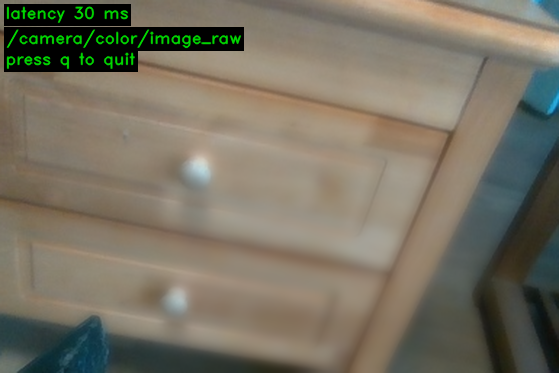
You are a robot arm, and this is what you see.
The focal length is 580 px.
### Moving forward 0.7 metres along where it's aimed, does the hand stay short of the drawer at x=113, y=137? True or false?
false

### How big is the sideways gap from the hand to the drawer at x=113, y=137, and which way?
left by 0.144 metres

